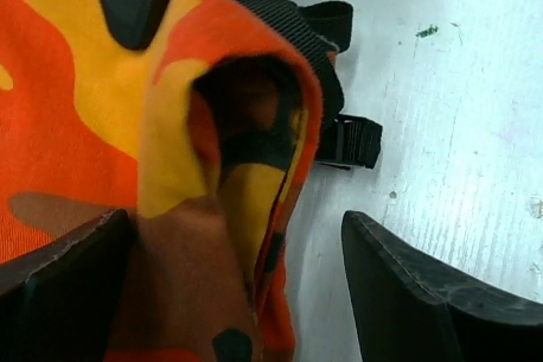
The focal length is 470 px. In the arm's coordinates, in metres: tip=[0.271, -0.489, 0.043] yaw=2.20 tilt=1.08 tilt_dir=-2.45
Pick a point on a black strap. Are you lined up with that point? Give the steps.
Black strap: pixel (349, 135)
Going straight down, the gripper lands at: (233, 221)
Gap right in the image ≈ 0.038 m
Gap up in the image ≈ 0.029 m
Image right, in the arm's axes = (cos(yaw), sin(yaw)) = (cos(2.20), sin(2.20)) = (-0.589, 0.808)
Image up, in the arm's axes = (-sin(yaw), cos(yaw)) = (-0.808, -0.589)
Move = gap right × image right + gap up × image up = 0.038 × (-0.589, 0.808) + 0.029 × (-0.808, -0.589) = (-0.046, 0.014) m
Goal = tip + move = (0.271, -0.489) + (-0.046, 0.014) = (0.225, -0.475) m
Distance to move = √((-0.046)² + 0.014²) = 0.048 m
Lined up (within 0.02 m)? 0.048 ≥ 0.02, so no
